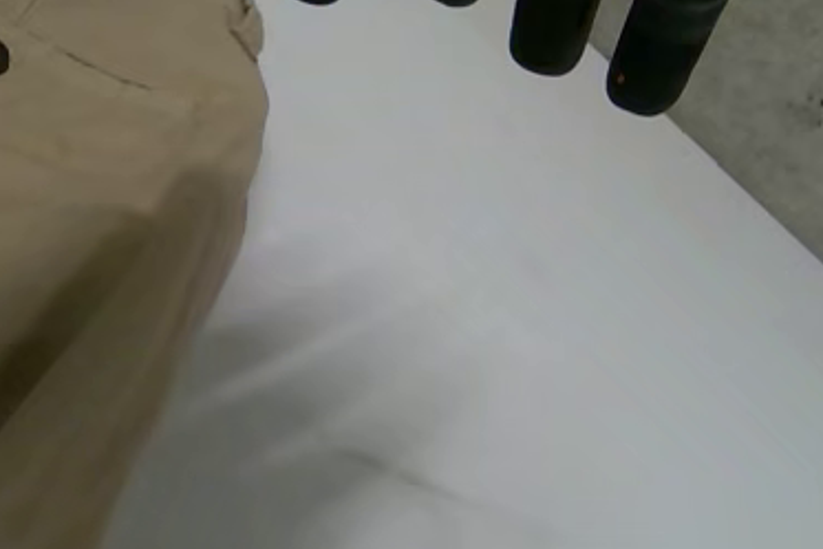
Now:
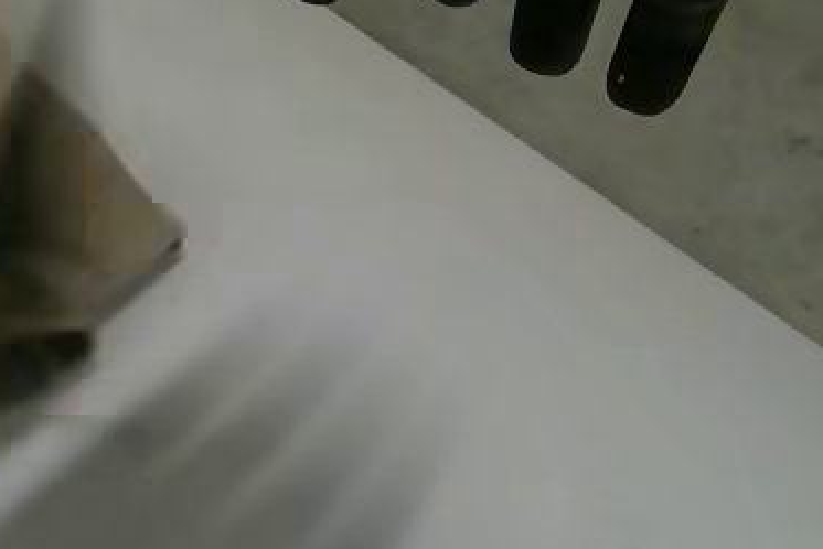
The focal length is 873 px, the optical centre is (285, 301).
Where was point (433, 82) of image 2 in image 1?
[693, 144]
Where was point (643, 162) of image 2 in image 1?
out of view
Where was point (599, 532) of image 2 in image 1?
out of view
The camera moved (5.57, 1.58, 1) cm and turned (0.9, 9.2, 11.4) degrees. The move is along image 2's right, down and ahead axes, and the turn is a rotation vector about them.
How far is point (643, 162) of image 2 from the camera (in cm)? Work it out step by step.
Match in image 1: out of view, so can't triangulate
Estimated depth ≈ 64.7 cm
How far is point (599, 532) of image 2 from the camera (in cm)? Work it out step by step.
Match in image 1: out of view, so can't triangulate
Estimated depth ≈ 33.1 cm
